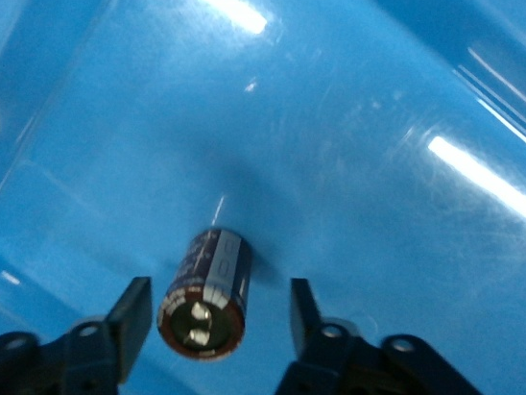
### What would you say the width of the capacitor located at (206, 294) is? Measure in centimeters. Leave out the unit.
3

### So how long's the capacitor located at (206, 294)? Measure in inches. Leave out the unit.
2

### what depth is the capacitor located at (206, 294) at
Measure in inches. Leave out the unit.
5

